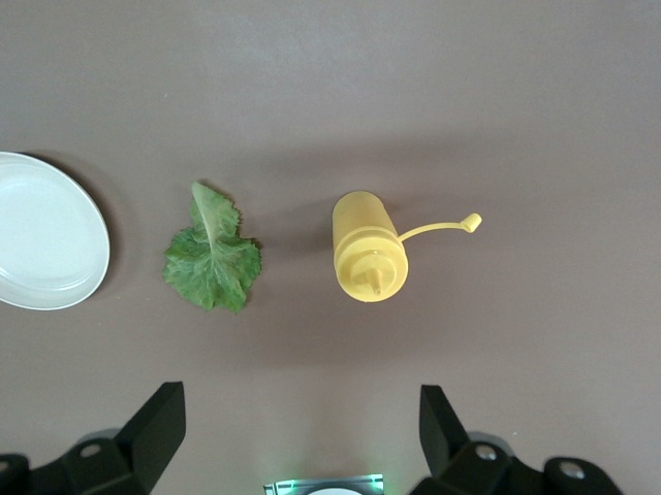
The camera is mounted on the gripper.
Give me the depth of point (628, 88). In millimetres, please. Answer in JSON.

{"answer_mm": 441}

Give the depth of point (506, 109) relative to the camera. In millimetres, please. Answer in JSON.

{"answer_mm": 447}

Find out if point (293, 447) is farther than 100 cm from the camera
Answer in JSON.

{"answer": false}

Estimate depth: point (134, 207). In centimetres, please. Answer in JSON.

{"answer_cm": 48.5}

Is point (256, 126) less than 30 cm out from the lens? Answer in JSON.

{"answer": false}

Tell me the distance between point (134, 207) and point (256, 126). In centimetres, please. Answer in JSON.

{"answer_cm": 18.2}

